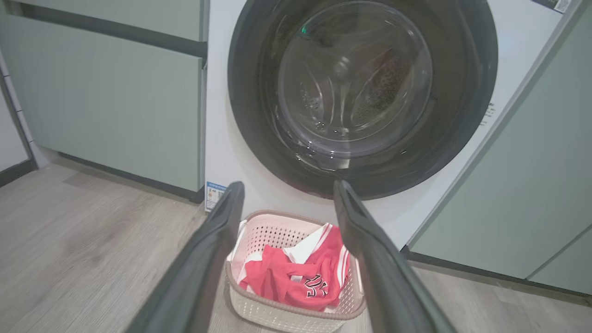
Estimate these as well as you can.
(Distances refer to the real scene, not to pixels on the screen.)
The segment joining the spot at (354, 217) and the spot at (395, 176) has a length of 472 mm.
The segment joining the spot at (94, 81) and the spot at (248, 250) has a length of 596 mm.
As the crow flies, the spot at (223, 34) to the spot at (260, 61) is 95 mm.
